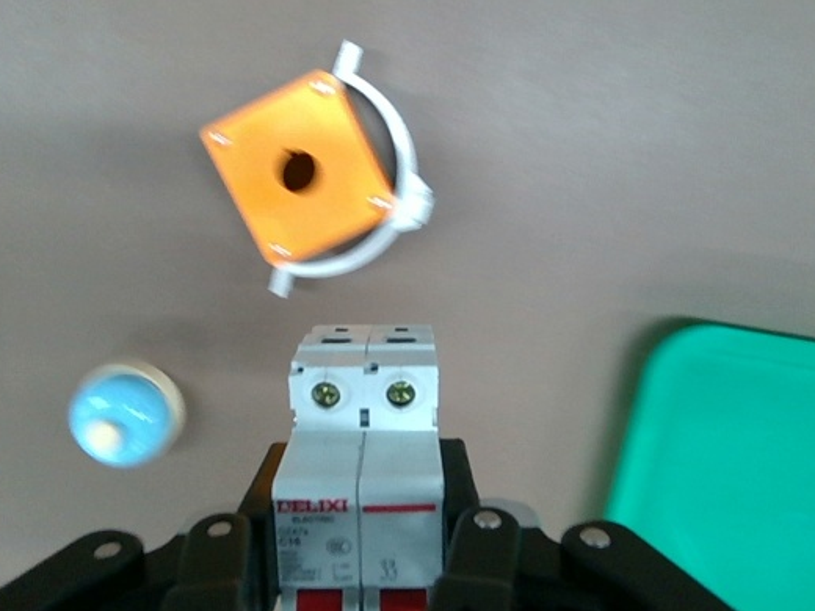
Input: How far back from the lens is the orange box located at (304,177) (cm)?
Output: 31.6 centimeters
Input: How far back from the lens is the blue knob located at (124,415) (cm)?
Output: 36.9 centimeters
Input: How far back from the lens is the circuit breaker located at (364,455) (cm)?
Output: 14.0 centimeters
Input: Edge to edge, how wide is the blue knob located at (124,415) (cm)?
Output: 6.7 centimeters
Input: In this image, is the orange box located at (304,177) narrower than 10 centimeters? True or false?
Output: true
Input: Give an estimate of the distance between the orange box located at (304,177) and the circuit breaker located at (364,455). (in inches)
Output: 7.9 inches
